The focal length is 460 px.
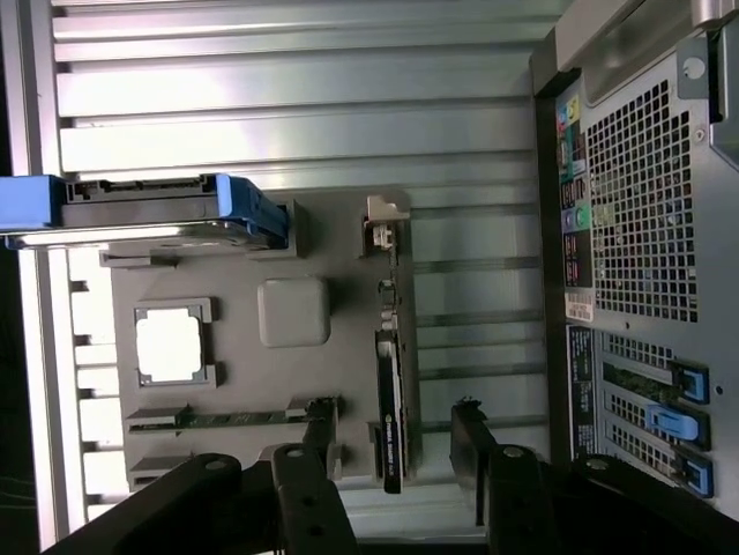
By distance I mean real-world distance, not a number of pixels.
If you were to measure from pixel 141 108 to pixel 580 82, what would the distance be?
1.003ft

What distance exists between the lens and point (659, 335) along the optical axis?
221 mm

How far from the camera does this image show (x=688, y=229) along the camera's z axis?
0.655ft

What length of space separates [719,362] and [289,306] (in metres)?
0.18

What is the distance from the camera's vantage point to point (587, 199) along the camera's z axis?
0.28 metres

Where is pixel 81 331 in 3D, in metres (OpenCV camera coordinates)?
(-0.214, 0.036, 0.337)

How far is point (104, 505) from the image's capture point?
0.34 metres

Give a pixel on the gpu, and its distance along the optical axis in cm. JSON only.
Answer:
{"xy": [389, 399], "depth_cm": 25.7}

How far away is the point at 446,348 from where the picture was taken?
0.34 m

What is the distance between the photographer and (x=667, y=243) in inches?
8.30

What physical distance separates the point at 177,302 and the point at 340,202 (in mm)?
135

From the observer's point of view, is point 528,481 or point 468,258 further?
point 468,258

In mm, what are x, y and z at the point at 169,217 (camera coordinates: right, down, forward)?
(-79, -26, 179)

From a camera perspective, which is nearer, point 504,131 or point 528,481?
point 528,481

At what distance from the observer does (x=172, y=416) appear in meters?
0.31

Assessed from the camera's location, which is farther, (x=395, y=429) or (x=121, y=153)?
(x=121, y=153)

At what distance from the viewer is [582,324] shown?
11.82 inches

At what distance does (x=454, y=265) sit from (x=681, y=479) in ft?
0.60
